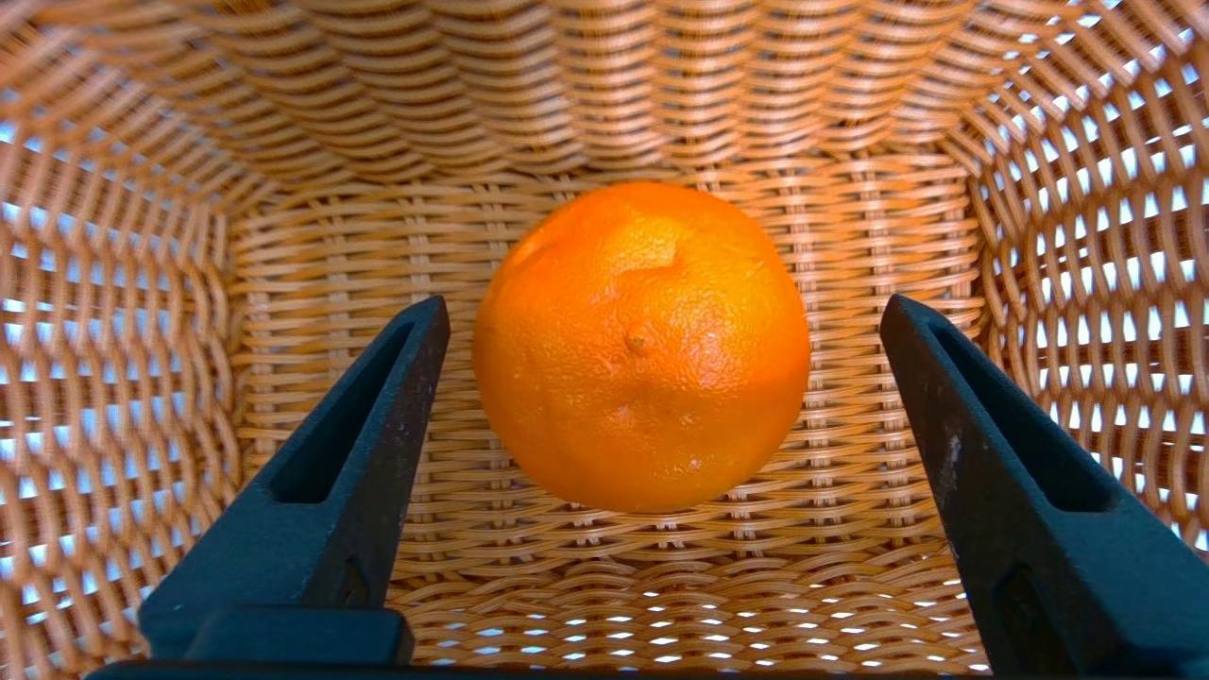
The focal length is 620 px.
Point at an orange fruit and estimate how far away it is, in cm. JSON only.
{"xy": [644, 348], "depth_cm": 12.3}
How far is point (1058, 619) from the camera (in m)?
0.07
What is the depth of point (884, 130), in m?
0.18
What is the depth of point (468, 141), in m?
0.17
